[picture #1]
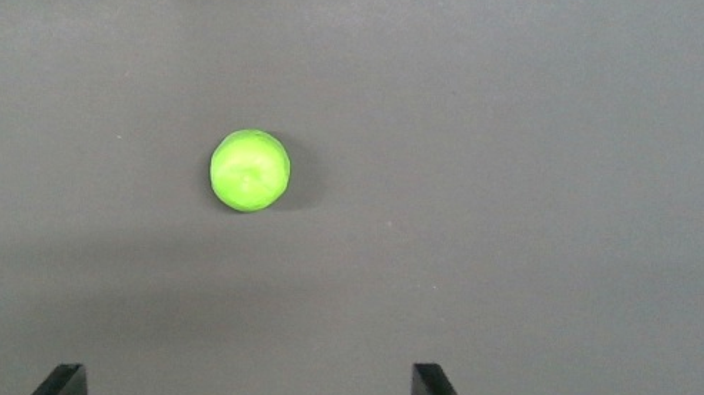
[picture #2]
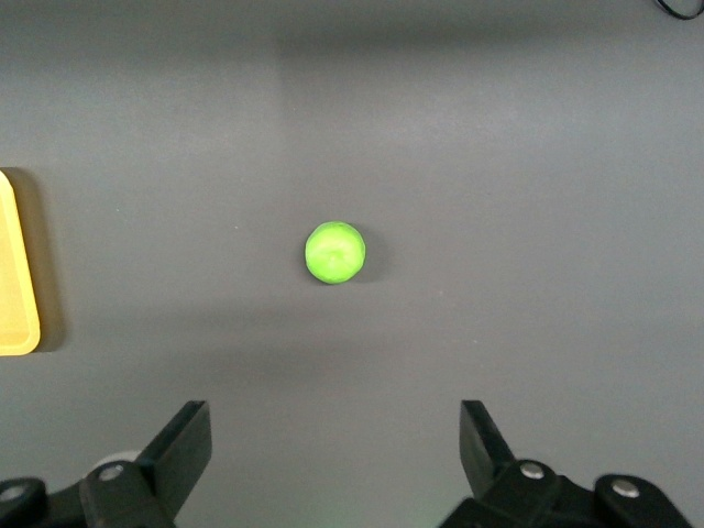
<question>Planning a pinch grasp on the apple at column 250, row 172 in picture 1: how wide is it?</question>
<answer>3.0 in</answer>
